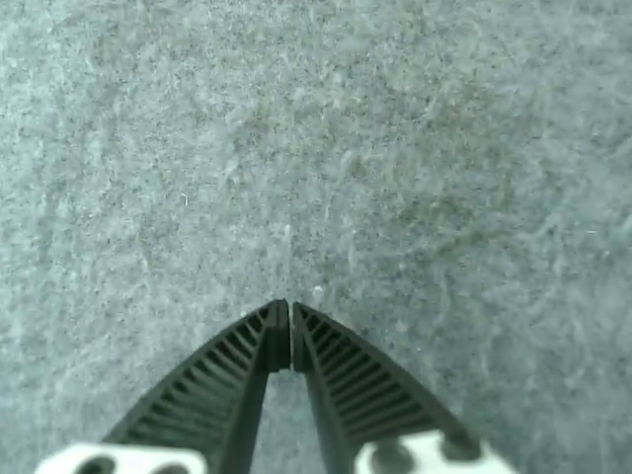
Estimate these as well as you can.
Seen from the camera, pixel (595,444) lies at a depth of 14.5 cm.
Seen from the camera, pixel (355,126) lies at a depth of 17.8 cm.
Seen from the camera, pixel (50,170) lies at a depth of 17.6 cm.
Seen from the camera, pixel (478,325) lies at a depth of 15.6 cm.
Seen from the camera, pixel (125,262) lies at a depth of 16.5 cm.
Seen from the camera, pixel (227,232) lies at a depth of 16.7 cm.
